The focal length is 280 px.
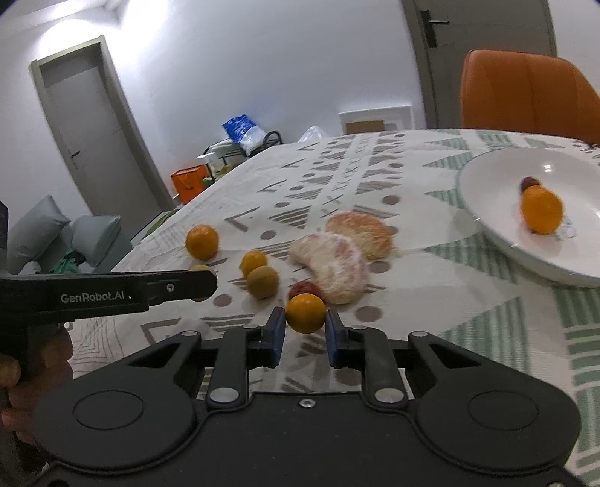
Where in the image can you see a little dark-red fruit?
(302, 289)

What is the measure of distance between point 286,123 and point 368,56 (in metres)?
0.761

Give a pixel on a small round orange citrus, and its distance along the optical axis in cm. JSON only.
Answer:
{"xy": [306, 312], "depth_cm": 13.2}

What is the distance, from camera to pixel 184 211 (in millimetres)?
447

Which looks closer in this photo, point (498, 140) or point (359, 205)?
point (359, 205)

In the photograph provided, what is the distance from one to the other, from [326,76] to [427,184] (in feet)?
5.213

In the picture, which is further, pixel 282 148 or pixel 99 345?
pixel 282 148

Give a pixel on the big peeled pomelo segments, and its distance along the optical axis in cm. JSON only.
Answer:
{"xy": [333, 262], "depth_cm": 21.7}

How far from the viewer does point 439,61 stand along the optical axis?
1.186 m

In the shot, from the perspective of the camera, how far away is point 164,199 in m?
2.633

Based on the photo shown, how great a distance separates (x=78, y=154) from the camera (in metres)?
1.825

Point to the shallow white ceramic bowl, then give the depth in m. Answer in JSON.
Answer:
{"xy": [488, 210], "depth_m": 0.210}

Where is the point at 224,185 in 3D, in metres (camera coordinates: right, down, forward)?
(-0.137, -0.106, 0.490)

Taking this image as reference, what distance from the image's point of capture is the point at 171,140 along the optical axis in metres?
2.398

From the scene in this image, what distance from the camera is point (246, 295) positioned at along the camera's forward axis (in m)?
0.237

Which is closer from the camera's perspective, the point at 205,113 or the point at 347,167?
the point at 347,167

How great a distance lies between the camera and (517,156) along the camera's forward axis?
230 mm

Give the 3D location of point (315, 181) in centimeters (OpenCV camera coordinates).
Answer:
(2.1, -8.4, 37.5)

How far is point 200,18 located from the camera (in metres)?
1.513

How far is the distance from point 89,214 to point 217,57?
1681 millimetres

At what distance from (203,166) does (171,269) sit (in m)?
2.231
